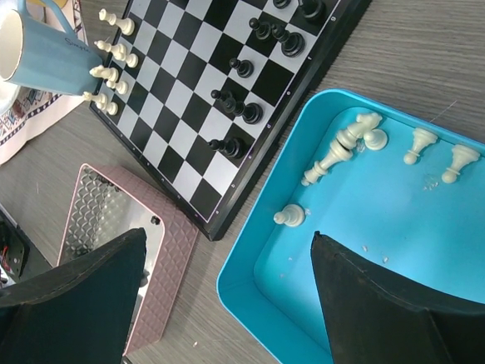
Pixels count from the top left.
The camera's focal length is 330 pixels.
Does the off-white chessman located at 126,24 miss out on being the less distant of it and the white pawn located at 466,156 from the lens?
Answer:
yes
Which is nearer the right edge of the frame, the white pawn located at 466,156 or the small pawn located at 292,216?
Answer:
the white pawn
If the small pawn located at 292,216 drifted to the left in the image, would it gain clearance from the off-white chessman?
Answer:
no
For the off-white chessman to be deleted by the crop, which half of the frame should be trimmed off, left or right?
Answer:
left
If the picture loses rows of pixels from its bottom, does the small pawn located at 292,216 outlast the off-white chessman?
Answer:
no
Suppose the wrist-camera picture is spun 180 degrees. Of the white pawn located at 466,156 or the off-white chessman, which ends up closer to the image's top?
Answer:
the white pawn
